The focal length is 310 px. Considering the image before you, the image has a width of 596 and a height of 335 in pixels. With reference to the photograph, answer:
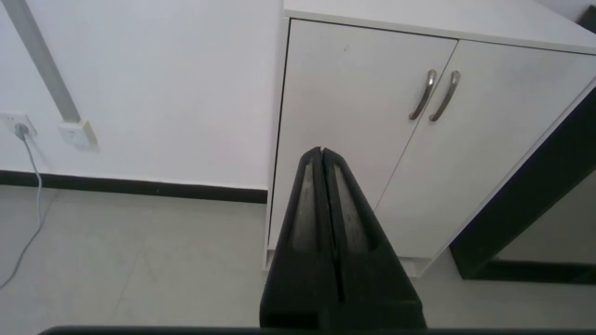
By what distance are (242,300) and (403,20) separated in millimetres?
789

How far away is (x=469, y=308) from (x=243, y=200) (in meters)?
0.802

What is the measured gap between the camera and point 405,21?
40.3 centimetres

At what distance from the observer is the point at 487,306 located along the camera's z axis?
94.2cm

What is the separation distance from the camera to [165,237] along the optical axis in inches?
37.75

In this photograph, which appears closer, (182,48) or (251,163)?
(182,48)

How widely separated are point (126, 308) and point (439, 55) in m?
0.930

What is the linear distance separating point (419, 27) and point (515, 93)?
0.724 feet

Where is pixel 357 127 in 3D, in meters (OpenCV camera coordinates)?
(0.103, -0.073, 0.521)

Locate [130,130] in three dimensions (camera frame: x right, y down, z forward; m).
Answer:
(-0.473, -0.111, 0.867)

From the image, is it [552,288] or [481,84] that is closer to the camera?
[481,84]

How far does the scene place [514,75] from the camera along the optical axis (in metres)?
0.468

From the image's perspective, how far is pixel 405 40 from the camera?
1.362ft

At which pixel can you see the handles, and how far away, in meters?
[426, 96], 0.469 meters

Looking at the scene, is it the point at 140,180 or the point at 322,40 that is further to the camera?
the point at 140,180

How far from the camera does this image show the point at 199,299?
2.792 feet

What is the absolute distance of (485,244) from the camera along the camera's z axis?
0.889 meters

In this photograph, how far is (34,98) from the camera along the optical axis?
2.615 ft
